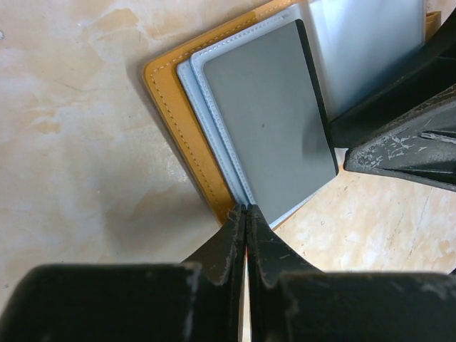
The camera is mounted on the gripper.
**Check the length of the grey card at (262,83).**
84 mm, roughly.

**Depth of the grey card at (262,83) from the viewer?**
Estimated at 136 mm.

